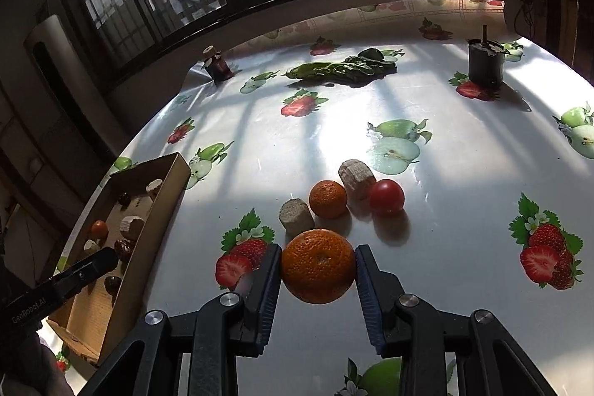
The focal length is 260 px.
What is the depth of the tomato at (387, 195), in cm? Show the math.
Actual span ≈ 3.1 cm
Edge pixels: (386, 216), (388, 179)
Span in pixels = √((388 − 386)² + (216 − 179)²) = 37 px
Distance = focal length × actual span ÷ span in pixels = 260 × 3.1 ÷ 37 = 21.8 cm
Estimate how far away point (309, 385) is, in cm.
13.5
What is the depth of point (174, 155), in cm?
32.6
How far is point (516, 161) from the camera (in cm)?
20.3
